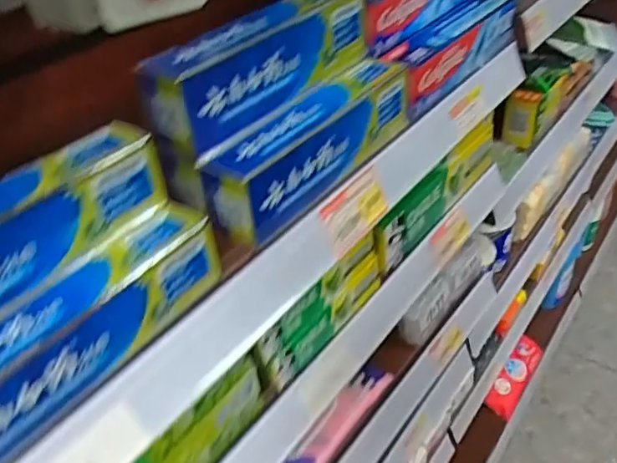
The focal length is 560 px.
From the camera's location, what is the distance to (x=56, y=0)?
1.214 ft

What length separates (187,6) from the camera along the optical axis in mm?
385

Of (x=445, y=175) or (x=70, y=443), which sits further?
(x=445, y=175)

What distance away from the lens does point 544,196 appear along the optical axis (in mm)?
1126

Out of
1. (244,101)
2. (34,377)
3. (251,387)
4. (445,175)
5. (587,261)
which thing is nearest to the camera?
(34,377)

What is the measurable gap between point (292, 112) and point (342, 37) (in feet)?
0.27

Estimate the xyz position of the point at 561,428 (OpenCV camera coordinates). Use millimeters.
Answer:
(779, 606, 1738)

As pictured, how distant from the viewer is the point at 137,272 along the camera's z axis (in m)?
0.29

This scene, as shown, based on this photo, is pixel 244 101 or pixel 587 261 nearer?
pixel 244 101

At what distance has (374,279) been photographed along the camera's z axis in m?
0.54

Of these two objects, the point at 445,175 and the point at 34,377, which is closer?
the point at 34,377

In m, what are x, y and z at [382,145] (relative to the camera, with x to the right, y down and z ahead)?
(0.059, -0.069, 0.451)

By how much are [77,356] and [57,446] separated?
0.04 meters

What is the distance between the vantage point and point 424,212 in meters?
0.58

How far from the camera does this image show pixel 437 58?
0.48 metres

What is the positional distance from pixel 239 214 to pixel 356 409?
358mm

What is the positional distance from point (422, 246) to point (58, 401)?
41.0 cm

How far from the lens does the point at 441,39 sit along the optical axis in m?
0.51

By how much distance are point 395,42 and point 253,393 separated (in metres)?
0.32

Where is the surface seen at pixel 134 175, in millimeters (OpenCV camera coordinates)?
(-95, -30, 308)

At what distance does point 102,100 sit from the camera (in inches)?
22.69

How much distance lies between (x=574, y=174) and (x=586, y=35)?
1.078 ft

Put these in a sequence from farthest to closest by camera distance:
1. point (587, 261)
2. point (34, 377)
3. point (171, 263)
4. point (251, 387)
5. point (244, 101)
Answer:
1. point (587, 261)
2. point (251, 387)
3. point (244, 101)
4. point (171, 263)
5. point (34, 377)
